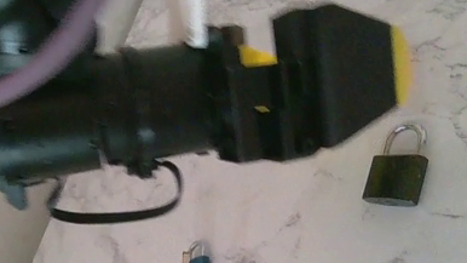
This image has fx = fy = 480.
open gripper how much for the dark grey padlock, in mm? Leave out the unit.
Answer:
30
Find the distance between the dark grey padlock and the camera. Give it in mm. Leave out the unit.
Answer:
269
